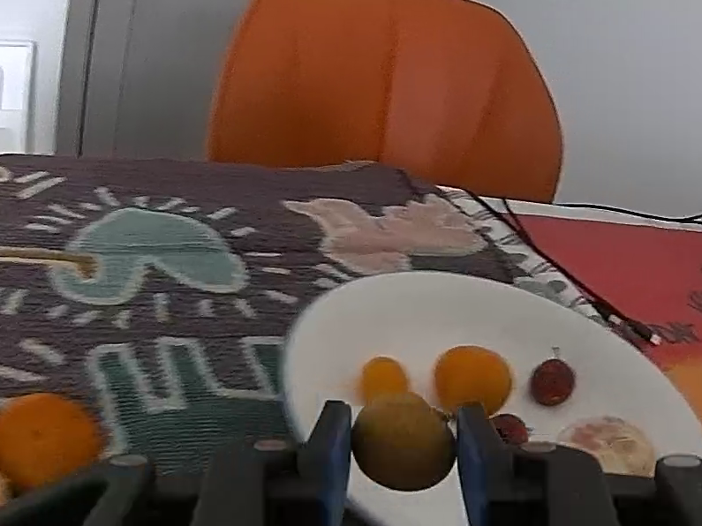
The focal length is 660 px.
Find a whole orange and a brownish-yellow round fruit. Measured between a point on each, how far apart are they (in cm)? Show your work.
Whole orange: at (44, 438), depth ≈ 19.9 cm
Brownish-yellow round fruit: at (403, 442), depth ≈ 13.0 cm
Difference in the image plane ≈ 12.8 cm
Depth difference = 19.9 − 13.0 = 6.9 cm
Total distance = √(difference in the image plane² + depth difference²) = √(12.8² + 6.9²) = 14.5 cm
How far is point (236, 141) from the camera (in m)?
0.671
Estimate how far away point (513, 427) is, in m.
0.302
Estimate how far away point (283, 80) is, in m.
0.713
